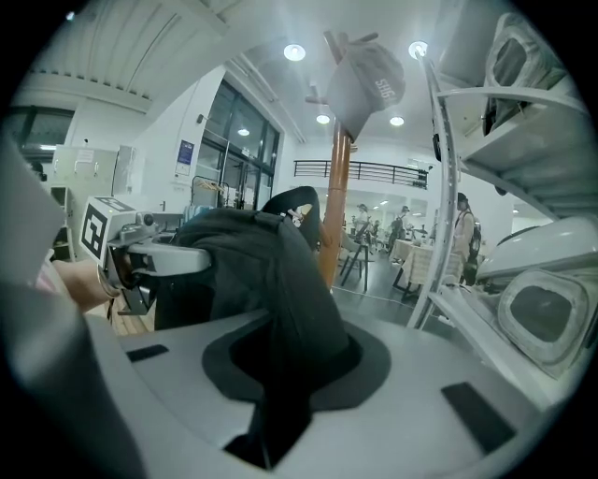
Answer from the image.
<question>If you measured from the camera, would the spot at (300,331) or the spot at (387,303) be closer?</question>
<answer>the spot at (300,331)</answer>
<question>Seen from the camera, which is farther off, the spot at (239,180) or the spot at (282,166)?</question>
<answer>the spot at (282,166)</answer>
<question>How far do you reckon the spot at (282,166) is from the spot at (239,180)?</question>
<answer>6.8 ft</answer>
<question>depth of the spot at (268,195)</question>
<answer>17.9 ft</answer>
